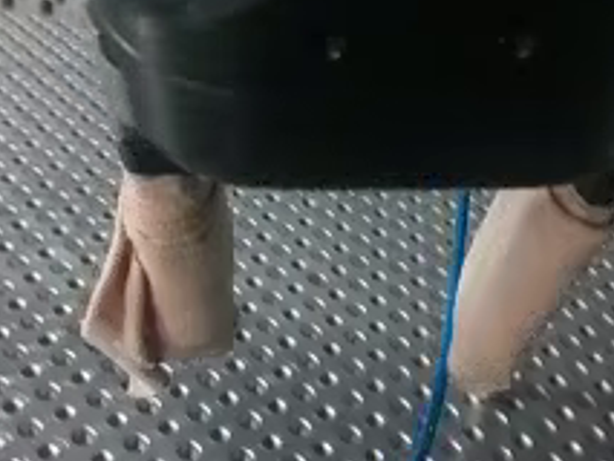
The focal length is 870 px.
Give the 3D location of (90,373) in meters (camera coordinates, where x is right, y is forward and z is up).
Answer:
(-0.088, 0.355, -0.058)

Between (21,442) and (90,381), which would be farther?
(90,381)

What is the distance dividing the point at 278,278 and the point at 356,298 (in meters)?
0.041

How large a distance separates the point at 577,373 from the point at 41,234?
264 mm

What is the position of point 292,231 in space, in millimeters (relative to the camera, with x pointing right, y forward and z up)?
(-8, 461, -1)

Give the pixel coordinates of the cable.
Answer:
(430,401)

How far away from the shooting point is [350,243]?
46.0 centimetres

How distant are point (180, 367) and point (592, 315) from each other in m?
0.206

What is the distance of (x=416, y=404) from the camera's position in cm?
36.2

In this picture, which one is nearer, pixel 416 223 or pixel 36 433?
pixel 36 433

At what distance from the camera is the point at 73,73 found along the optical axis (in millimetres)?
588

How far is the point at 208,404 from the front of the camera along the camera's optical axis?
348mm

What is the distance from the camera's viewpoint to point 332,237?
1.520 feet

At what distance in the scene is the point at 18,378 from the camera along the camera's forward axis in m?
0.347

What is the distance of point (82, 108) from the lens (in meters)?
0.547

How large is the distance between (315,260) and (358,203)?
69 mm

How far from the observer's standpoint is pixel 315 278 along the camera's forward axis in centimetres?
43.2

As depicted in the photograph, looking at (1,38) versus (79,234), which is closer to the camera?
(79,234)
